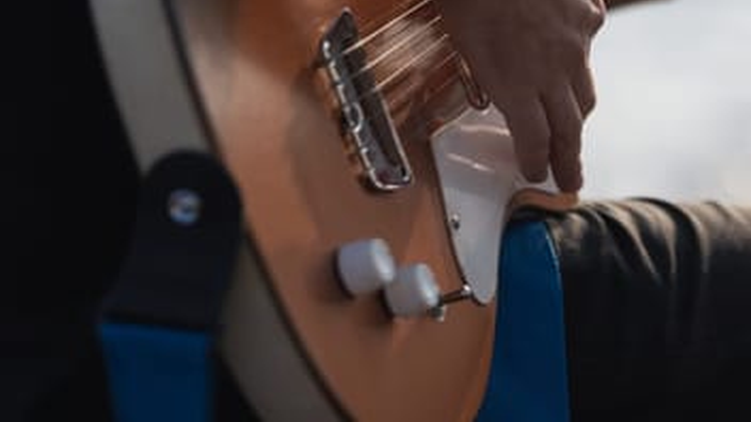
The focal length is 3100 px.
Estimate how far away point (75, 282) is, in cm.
151.8
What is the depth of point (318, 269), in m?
1.488
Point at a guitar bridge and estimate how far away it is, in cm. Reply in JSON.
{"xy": [363, 107], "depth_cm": 157.4}
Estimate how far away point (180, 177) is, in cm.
142.9
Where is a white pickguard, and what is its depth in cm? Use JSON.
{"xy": [478, 190], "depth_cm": 168.2}
